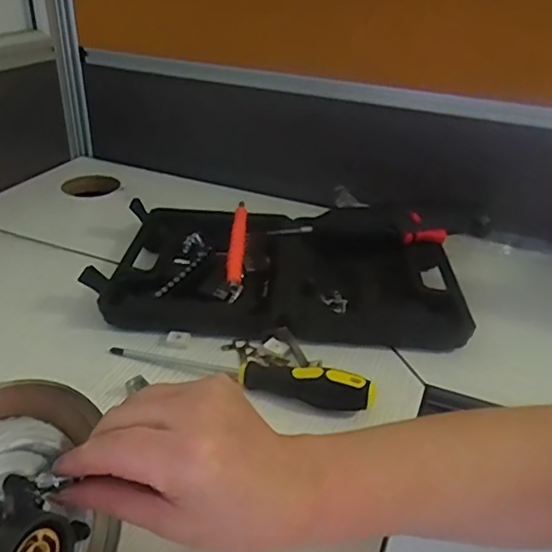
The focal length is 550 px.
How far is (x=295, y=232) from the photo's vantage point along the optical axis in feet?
2.034

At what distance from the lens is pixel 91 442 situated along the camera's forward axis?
0.818 ft

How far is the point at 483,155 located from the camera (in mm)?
658

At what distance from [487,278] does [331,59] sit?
38.7 centimetres

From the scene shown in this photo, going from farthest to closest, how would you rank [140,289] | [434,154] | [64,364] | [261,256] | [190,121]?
1. [190,121]
2. [434,154]
3. [261,256]
4. [140,289]
5. [64,364]

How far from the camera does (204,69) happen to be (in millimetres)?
730

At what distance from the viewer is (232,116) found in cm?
74.0

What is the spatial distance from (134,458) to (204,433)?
0.031m

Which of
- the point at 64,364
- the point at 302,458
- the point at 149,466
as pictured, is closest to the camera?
the point at 149,466

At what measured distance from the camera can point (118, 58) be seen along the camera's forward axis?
2.607 ft

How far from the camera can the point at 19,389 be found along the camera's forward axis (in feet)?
0.837

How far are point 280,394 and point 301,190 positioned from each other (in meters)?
0.391

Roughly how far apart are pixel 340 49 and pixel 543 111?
0.291 metres

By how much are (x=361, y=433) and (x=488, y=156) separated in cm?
46.3

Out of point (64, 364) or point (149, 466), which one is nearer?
point (149, 466)

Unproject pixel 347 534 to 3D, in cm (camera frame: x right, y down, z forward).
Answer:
(3.6, 13.0, 27.8)

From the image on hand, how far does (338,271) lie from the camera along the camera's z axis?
592mm

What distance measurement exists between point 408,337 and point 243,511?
310mm

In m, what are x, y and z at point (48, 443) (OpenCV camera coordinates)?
(-0.108, 0.079, 0.262)

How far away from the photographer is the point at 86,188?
796mm

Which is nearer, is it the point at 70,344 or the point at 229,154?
the point at 70,344

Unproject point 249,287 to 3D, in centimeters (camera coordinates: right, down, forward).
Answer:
(-2.7, 1.2, 55.7)

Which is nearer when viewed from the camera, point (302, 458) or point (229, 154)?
point (302, 458)
